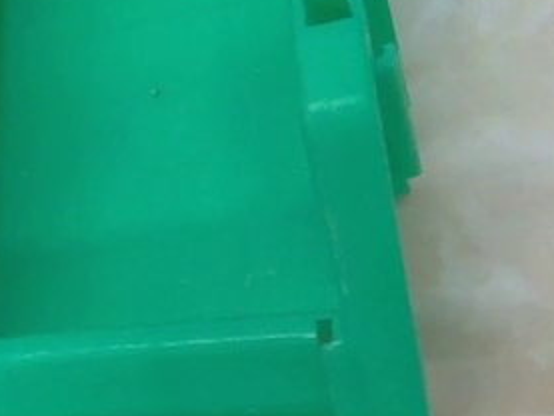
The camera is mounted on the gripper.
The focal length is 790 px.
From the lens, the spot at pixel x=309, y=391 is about 13.6 cm away.
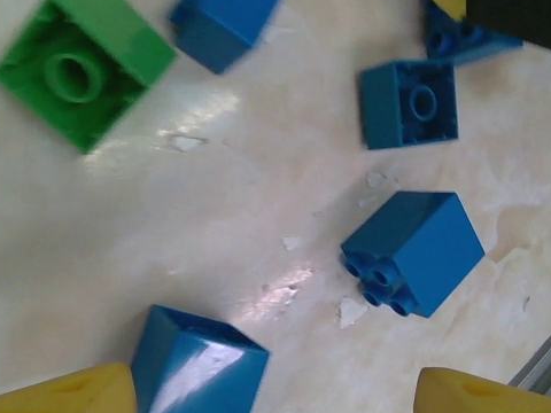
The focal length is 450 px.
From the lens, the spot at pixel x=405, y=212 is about 17.8 cm away.
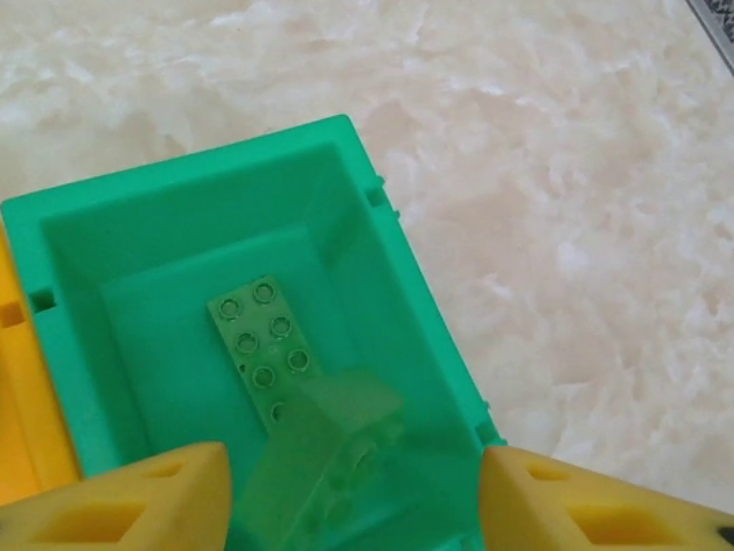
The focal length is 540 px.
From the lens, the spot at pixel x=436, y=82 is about 30.9 cm away.
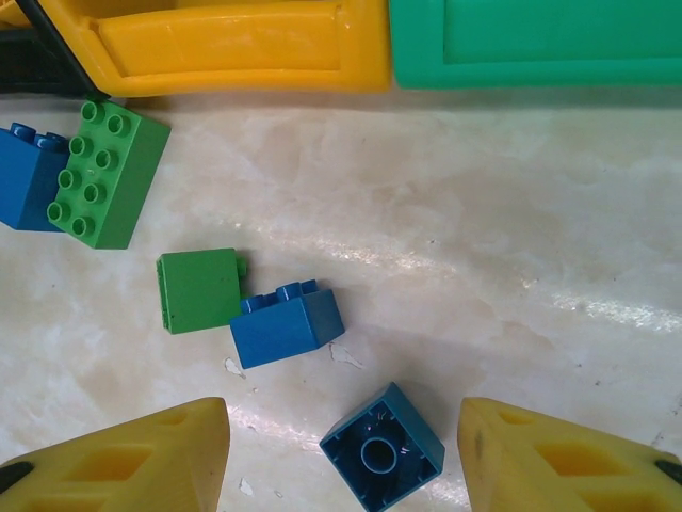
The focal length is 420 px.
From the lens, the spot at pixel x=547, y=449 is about 7.0 cm away.
